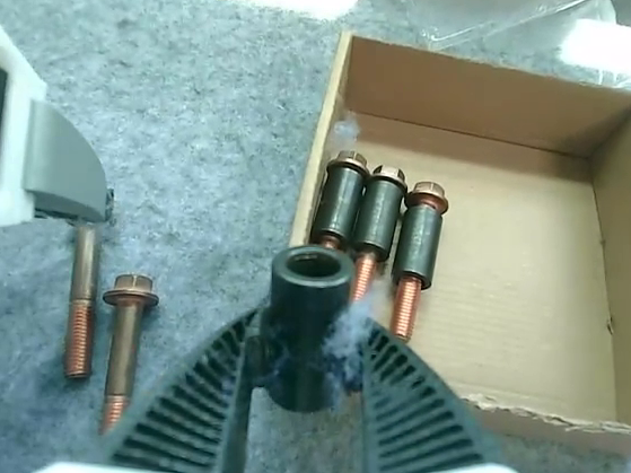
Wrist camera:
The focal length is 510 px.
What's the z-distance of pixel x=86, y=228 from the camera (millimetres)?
It's roughly 216 millimetres from the lens.
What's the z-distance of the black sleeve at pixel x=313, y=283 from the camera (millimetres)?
It's roughly 102 millimetres from the lens.
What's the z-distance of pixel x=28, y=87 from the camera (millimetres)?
It's roughly 131 millimetres from the lens.
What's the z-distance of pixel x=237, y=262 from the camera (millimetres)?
It's roughly 227 millimetres from the lens.
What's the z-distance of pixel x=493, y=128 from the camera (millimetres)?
It's roughly 265 millimetres from the lens.
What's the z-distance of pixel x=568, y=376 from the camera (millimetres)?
It's roughly 215 millimetres from the lens.
